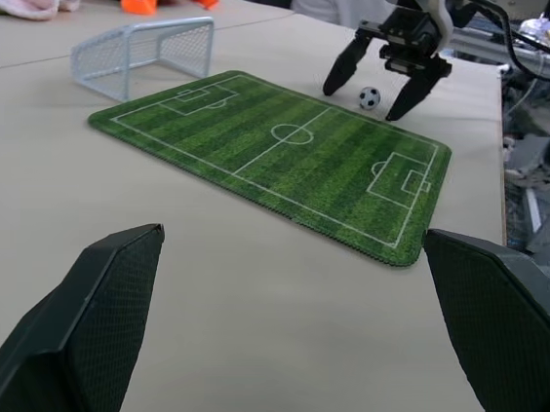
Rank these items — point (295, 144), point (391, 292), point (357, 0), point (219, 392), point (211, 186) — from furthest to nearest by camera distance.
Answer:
point (357, 0), point (295, 144), point (211, 186), point (391, 292), point (219, 392)

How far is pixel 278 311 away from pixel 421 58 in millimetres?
302

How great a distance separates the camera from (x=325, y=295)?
174 mm

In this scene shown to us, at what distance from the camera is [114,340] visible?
0.229ft

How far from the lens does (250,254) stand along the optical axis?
0.189 meters

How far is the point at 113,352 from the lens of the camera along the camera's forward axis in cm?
6.9

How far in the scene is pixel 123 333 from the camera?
74 millimetres

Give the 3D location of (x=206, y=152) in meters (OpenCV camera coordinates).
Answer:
(-0.046, -0.036, 0.259)

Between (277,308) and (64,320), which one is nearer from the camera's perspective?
(64,320)

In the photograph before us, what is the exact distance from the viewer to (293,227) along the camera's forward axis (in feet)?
0.695

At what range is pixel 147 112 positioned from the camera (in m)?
0.292

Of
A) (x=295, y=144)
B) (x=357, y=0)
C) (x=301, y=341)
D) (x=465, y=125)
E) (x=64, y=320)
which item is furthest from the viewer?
(x=357, y=0)

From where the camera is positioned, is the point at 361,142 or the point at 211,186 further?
the point at 361,142

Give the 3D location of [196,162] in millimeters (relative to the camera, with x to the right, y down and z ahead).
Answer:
(-50, -28, 247)

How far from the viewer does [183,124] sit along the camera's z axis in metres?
0.287

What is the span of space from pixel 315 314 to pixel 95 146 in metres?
0.178

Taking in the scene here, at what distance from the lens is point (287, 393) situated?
5.19 inches

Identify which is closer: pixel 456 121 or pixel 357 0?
pixel 456 121

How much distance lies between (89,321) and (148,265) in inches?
1.21

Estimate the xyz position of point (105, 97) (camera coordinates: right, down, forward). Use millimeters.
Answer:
(-136, -87, 306)

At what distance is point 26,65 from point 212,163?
8.77 inches

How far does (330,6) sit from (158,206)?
108.4 centimetres

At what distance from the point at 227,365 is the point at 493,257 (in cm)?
9.8
